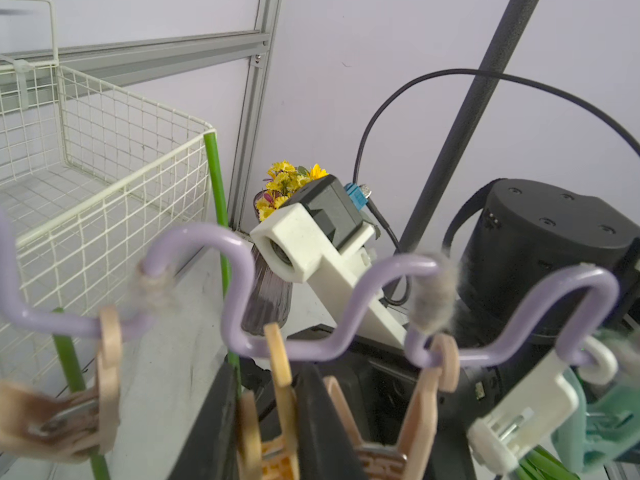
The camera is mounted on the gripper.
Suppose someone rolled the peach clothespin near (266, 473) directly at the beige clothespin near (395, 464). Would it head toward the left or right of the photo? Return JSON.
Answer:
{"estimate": "right"}
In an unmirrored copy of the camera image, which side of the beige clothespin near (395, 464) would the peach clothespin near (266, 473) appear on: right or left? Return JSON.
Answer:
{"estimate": "left"}
